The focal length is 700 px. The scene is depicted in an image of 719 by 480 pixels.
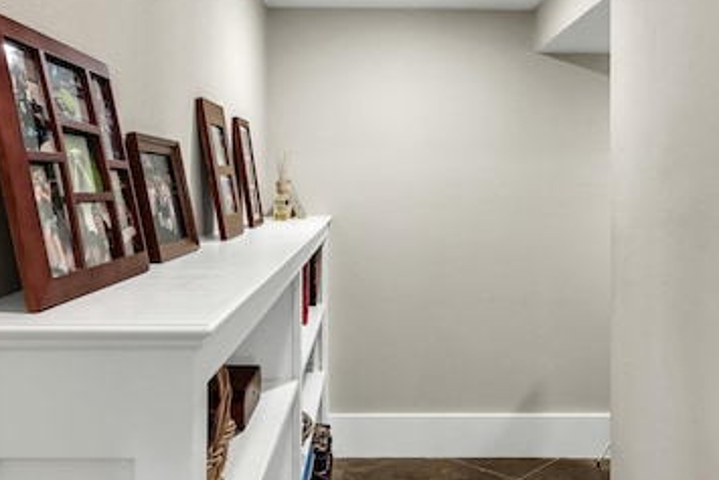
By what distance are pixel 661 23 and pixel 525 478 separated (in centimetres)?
217

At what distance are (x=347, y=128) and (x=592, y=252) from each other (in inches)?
53.8

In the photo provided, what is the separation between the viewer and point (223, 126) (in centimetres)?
229

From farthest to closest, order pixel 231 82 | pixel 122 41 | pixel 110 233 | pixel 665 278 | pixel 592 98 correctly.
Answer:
1. pixel 592 98
2. pixel 231 82
3. pixel 665 278
4. pixel 122 41
5. pixel 110 233

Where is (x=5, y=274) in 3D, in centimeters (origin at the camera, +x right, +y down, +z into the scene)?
(-50, 5, 102)

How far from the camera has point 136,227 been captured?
51.5 inches

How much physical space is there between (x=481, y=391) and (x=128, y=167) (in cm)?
258

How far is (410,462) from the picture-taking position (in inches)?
135

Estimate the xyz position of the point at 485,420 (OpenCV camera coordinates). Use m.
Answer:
(0.63, 0.89, 3.46)

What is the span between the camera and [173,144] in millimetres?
1661

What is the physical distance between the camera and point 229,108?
2550 mm

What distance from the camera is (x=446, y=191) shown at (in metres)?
3.44

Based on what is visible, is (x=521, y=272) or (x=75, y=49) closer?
(x=75, y=49)

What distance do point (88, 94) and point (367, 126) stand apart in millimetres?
2315

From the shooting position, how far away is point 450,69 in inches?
134

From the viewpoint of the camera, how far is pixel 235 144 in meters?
2.48

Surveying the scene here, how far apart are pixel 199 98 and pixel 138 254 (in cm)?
95

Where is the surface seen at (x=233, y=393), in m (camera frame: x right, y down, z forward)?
(-0.27, 0.33, 1.53)

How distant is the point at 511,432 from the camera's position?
3.46 m

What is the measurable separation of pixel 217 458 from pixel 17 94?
627 mm

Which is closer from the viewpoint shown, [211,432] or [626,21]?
[211,432]

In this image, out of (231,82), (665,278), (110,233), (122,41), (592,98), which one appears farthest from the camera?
(592,98)

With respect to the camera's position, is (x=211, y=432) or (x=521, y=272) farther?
(x=521, y=272)
